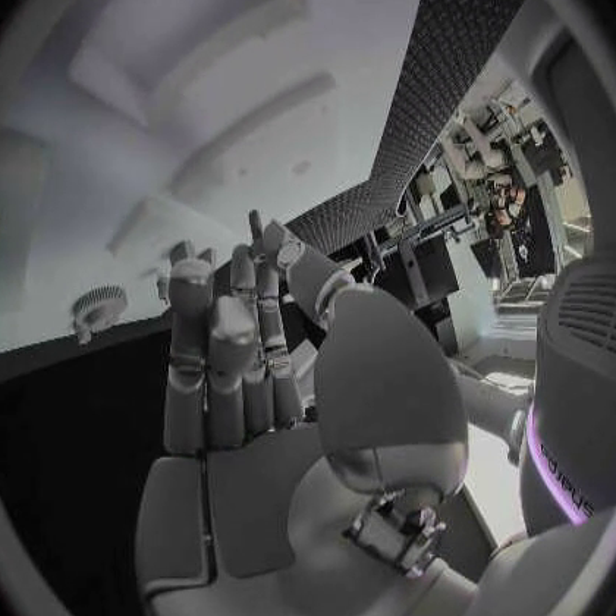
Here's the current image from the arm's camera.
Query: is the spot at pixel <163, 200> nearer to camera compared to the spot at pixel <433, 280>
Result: Yes
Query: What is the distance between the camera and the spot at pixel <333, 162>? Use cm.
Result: 16.4 cm
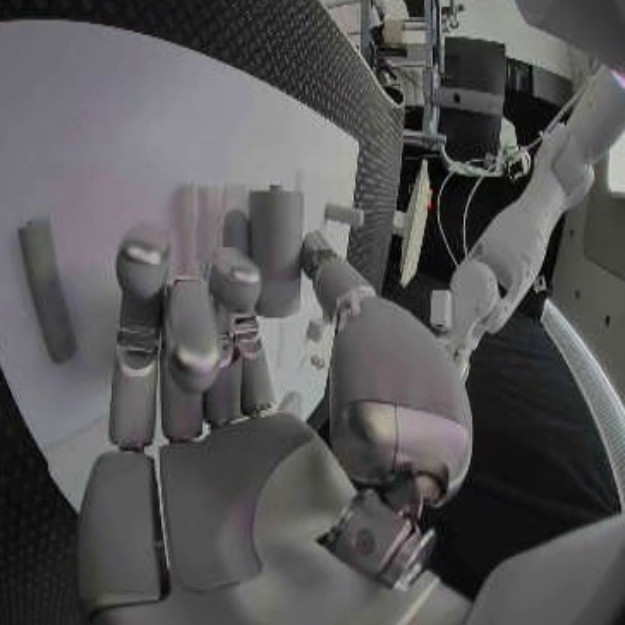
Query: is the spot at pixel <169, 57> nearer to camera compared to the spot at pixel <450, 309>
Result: Yes
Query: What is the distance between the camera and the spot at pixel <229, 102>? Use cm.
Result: 11.4 cm
